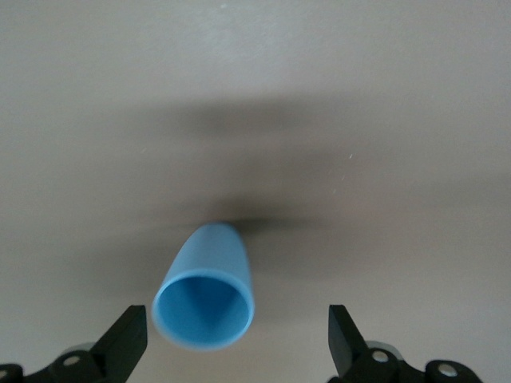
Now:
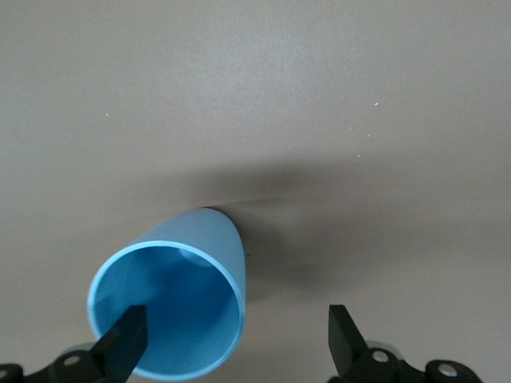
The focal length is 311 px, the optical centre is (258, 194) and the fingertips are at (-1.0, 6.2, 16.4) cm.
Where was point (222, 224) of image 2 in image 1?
[226, 235]
